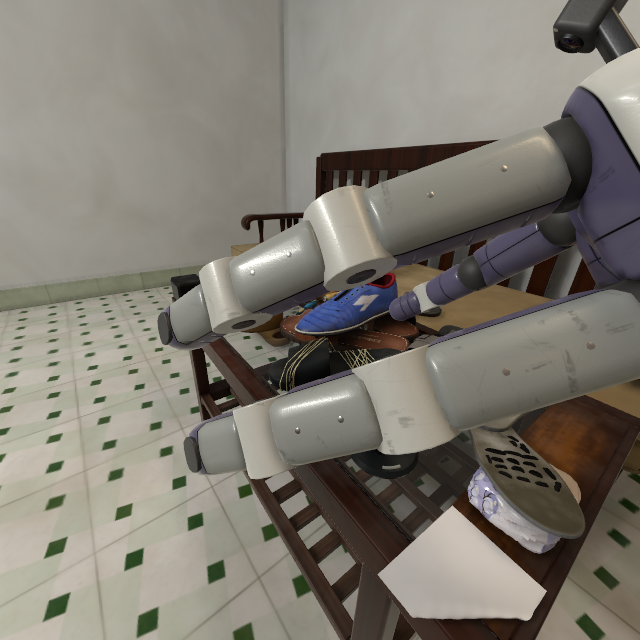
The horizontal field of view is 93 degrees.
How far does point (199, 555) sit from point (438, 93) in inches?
72.10

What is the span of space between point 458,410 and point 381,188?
0.242 feet

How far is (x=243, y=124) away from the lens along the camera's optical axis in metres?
2.118

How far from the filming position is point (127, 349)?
1.379 meters

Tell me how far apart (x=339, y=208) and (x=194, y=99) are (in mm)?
2385

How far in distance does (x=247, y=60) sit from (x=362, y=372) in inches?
103.01

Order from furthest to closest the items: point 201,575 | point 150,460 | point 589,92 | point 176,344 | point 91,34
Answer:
1. point 91,34
2. point 150,460
3. point 201,575
4. point 176,344
5. point 589,92

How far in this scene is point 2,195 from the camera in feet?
5.118

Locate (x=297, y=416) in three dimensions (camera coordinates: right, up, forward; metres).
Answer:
(-0.008, -0.033, 0.103)

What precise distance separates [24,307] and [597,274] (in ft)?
8.067

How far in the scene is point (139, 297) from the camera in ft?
6.450

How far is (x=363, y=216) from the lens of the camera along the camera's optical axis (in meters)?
0.101

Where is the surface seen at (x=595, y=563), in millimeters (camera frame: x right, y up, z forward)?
(589, -520, 646)

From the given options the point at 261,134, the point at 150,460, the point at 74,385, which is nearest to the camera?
the point at 150,460

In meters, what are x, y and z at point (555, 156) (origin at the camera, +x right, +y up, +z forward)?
(0.074, 0.051, 0.095)

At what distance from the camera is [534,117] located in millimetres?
1092

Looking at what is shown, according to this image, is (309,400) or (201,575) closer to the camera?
(309,400)

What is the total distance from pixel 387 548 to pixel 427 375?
271 millimetres

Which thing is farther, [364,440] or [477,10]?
[477,10]

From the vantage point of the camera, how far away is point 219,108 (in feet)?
6.555

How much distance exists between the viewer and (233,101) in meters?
2.032

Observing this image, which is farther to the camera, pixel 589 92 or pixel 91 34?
pixel 91 34

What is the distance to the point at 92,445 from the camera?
2.912ft
